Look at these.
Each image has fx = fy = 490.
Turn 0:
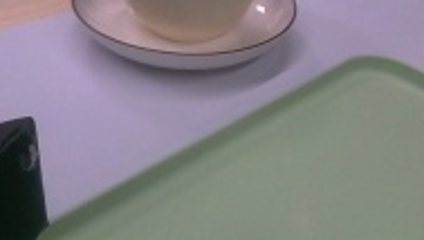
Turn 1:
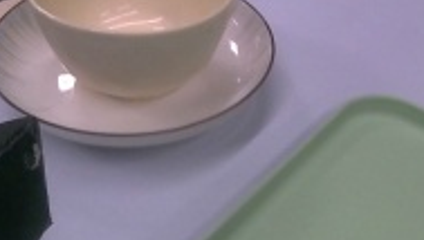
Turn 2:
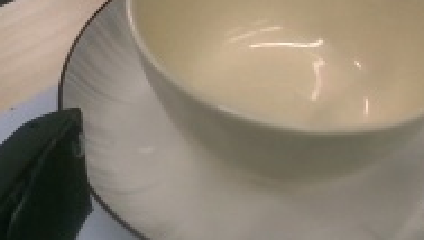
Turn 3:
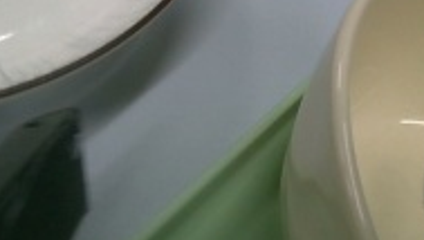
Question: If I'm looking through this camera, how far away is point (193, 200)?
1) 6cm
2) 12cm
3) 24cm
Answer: 2

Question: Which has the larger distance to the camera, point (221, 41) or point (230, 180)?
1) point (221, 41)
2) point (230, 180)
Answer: 1

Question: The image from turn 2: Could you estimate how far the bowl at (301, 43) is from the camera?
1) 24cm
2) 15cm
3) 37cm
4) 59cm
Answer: 1

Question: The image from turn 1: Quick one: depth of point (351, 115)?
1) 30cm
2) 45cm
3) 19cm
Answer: 1

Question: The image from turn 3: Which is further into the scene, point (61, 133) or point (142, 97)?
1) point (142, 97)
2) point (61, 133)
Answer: 1

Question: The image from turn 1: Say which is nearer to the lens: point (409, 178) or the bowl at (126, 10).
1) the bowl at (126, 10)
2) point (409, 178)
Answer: 2

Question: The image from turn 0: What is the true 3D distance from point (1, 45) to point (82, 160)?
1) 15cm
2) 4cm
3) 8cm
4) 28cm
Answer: 1

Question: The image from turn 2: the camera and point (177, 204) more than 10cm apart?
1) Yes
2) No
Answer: 1

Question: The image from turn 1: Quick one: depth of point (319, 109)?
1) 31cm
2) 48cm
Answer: 1

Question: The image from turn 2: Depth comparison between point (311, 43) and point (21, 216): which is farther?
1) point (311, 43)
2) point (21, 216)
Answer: 1

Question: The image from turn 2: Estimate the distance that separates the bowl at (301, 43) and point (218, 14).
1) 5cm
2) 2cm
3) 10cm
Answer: 1

